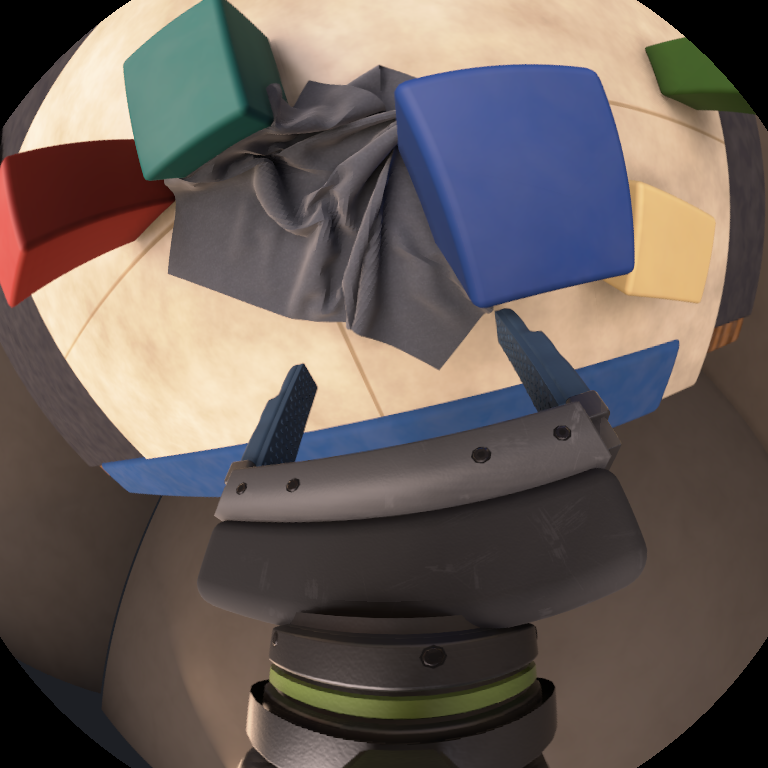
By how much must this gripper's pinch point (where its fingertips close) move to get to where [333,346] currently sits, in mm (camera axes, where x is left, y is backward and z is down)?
(63, -141, -22)

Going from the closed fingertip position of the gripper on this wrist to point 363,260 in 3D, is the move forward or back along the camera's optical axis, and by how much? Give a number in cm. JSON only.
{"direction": "forward", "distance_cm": 6.8}

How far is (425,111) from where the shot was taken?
0.198ft

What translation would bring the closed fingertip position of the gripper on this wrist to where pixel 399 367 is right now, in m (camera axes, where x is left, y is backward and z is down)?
(-0.009, -0.156, 0.000)

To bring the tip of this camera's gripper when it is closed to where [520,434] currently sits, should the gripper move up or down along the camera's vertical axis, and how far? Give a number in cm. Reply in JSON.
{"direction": "down", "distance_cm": 3.1}

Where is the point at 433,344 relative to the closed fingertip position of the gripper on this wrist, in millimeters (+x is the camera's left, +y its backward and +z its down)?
(-44, -135, -23)

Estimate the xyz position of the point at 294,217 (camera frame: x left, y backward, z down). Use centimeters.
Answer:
(7.6, -19.8, -14.2)

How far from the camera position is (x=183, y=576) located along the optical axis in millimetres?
1044

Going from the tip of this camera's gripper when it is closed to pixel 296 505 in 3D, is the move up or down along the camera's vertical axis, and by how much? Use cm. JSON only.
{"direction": "down", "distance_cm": 5.0}

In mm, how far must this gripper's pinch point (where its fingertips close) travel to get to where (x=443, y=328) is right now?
139

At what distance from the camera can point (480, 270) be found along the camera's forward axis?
9.7 cm

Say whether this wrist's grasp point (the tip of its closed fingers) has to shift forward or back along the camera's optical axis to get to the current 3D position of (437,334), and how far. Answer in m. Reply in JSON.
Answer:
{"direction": "forward", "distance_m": 0.128}

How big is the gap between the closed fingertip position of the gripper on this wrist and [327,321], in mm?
146

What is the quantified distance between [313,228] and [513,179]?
0.178m

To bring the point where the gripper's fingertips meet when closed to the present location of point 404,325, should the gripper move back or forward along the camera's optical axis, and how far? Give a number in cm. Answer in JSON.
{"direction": "forward", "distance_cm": 12.3}

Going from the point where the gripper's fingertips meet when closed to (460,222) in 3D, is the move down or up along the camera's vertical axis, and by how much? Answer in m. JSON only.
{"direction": "up", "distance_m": 0.040}

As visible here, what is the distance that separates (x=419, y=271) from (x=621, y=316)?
10.39 inches

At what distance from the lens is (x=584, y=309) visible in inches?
9.84

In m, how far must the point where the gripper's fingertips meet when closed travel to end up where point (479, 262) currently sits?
0.070

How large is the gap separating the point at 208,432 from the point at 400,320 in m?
0.368
